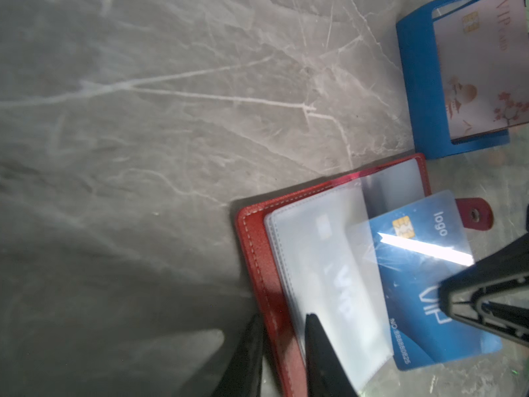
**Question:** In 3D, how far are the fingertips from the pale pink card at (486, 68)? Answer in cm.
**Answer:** 21.3

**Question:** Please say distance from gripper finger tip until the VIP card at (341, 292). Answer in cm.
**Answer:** 3.6

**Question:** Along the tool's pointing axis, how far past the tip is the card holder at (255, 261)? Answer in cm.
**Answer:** 1.3

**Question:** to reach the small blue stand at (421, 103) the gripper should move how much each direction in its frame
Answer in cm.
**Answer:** right: 11.0, up: 7.4 and forward: 12.7

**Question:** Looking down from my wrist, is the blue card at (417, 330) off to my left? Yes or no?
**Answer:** No.

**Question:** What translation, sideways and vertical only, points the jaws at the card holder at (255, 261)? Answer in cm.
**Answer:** left: 1.2 and up: 2.2

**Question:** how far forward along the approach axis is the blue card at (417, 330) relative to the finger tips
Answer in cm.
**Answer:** 1.7

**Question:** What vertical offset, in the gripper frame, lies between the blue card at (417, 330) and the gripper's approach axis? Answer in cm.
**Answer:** down: 2.7

